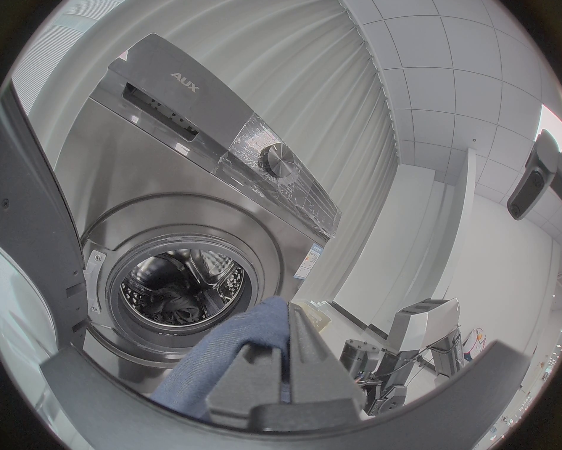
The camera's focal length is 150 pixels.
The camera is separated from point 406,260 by 1910 millimeters.
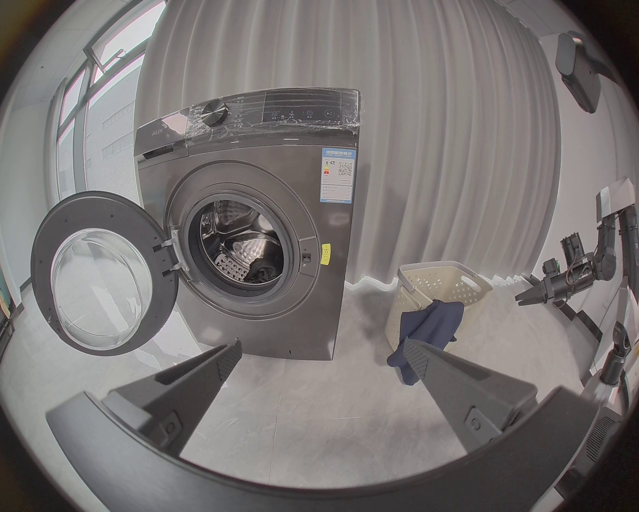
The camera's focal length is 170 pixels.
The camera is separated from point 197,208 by 365 millimeters.
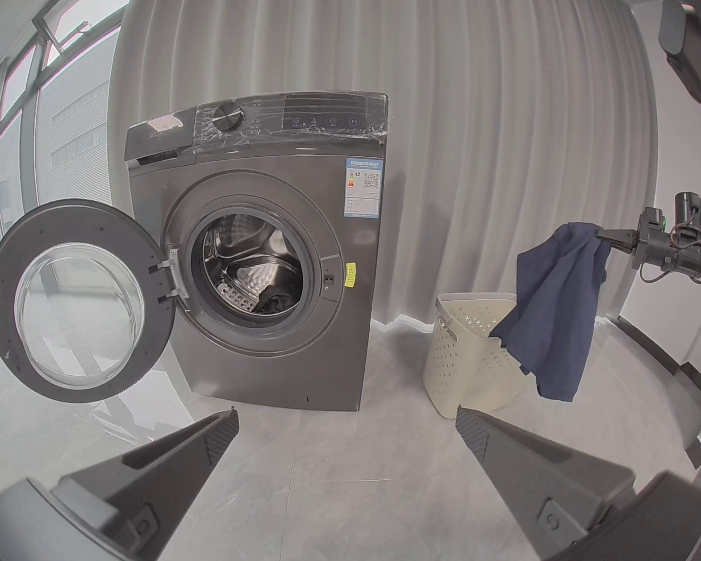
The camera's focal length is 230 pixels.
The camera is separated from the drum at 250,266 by 799 millimeters.
